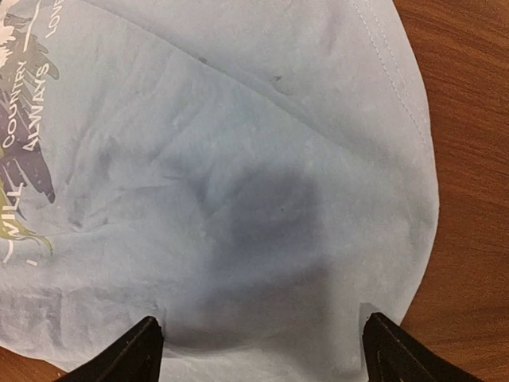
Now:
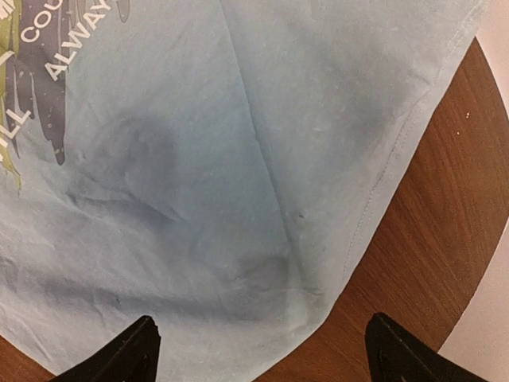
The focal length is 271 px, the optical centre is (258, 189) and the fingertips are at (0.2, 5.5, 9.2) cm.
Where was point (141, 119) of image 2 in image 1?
[100, 124]
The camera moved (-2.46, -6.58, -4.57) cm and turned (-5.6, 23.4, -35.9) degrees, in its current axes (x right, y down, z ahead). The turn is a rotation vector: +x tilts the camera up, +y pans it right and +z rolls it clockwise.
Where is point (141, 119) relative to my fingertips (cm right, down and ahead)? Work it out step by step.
Same point in image 1: (100, 124)
Lens distortion: too large to triangulate
Estimated depth ≈ 12.6 cm
Right of the camera ≈ -6.0 cm
Down from the camera ≈ -3.5 cm
From the fingertips = (right, down, depth) - fingertips = (-6.0, -3.5, 12.6) - (0.2, 5.5, 9.2) = (-6.2, -9.0, 3.4) cm
Would closing now pinch that exact spot? no
